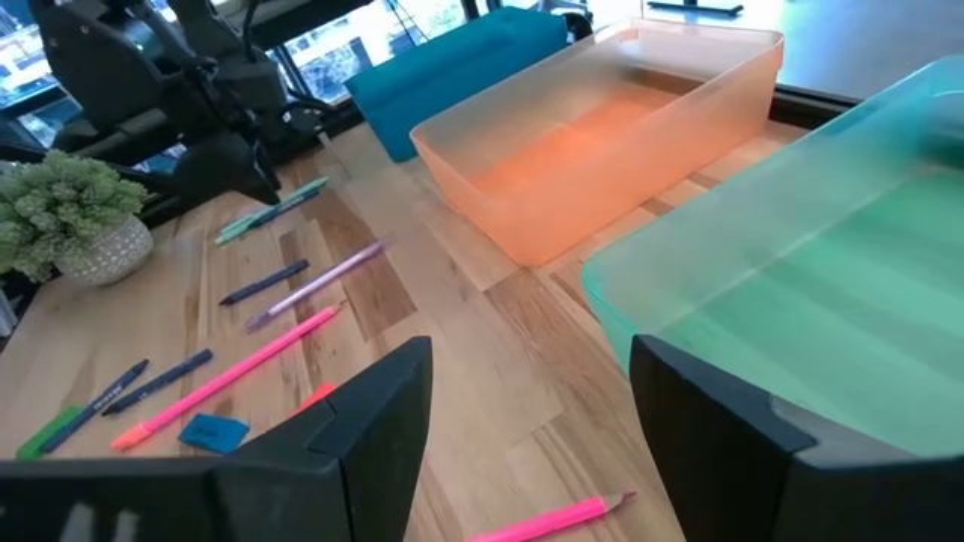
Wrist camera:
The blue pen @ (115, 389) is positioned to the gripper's left.
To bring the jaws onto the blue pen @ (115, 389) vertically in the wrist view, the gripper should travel 6.8 in down.
